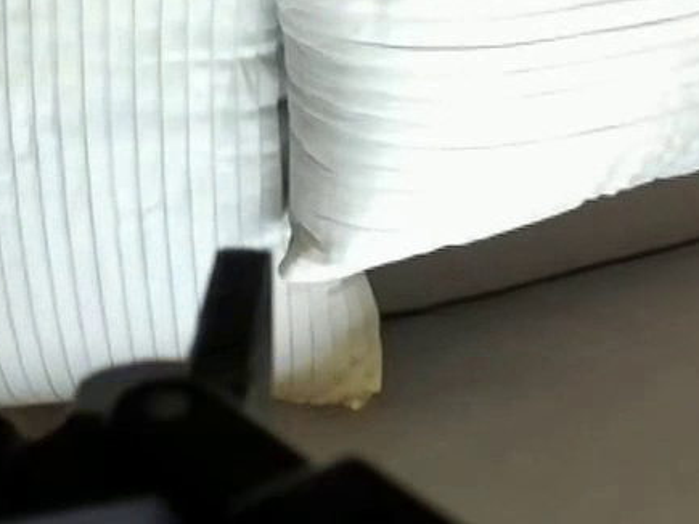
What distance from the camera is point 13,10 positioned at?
547 millimetres

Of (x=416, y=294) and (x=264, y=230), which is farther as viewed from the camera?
(x=416, y=294)

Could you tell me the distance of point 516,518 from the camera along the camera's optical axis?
2.061ft

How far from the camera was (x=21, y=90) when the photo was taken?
56.5 cm

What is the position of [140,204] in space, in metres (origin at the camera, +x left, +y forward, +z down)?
(0.106, 0.597, -0.029)

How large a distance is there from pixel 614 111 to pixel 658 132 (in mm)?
39

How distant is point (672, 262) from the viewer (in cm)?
78.2

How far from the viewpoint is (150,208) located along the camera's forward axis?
0.599 m

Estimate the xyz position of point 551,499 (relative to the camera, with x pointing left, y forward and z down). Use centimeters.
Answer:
(-10.7, 63.4, 12.5)

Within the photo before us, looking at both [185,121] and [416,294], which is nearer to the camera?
[185,121]

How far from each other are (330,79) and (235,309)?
0.398 meters

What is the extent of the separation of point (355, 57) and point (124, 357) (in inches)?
9.10

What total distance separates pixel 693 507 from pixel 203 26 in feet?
1.149

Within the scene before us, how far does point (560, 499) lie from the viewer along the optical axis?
63.3cm

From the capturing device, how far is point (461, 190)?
1.850 ft

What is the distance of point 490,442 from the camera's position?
0.671 m

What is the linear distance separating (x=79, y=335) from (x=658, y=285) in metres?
0.366

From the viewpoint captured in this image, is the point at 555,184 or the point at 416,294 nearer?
the point at 555,184

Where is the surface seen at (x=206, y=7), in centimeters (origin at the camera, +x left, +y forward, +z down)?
(6.7, 54.3, -11.9)

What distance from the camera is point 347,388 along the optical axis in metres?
0.709

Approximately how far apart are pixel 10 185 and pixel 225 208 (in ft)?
0.355
